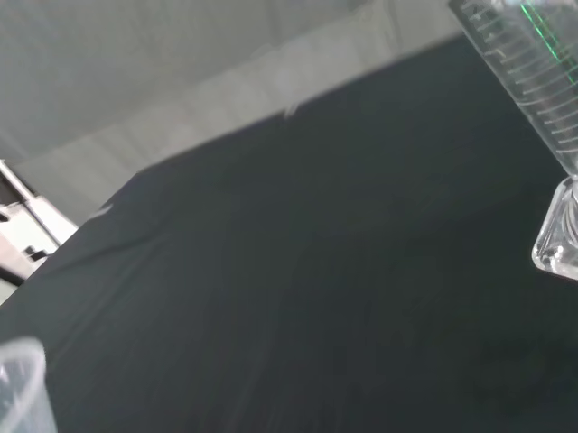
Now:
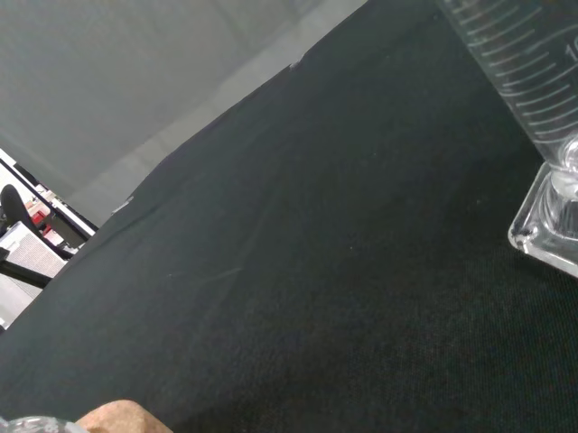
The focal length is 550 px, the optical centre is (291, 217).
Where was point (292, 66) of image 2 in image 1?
[286, 115]
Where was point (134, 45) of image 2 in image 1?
[114, 29]
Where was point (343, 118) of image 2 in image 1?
[348, 220]
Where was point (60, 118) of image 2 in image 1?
[22, 85]
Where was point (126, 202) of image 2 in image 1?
[103, 210]
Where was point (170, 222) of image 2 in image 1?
[165, 265]
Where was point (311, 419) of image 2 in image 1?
out of view
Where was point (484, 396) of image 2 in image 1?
out of view
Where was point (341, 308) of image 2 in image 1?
out of view
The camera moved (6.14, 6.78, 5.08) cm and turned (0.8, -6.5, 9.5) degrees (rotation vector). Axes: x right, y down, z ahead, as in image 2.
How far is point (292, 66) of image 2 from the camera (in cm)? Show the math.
In image 1: (286, 115)
Lens distortion: small
Corrected for the turn = (286, 115) rotated by (-0.8, 6.5, -9.5) degrees = (332, 120)
Shift in y = 120 - 66 = 54 px
Pixels from centre = 120 - 217 = -97 px
Depth = (focal length * move down - pixels from centre * move ahead) / shift = (550 * 6.78 - (-97) * 5.08) / 54 = (3729 - (-492.76)) / 54 = 4221.76 / 54 = 78.2 cm
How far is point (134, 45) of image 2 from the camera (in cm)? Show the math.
In image 1: (114, 29)
Lens distortion: small
Corrected for the turn = (114, 29) rotated by (-0.8, 6.5, -9.5) degrees = (154, 69)
Shift in y = 69 - 45 = 24 px
Pixels from centre = 69 - 217 = -148 px
Depth = (focal length * move down - pixels from centre * move ahead) / shift = (550 * 6.78 - (-148) * 5.08) / 24 = (3729 - (-751.84)) / 24 = 4480.84 / 24 = 186.7 cm
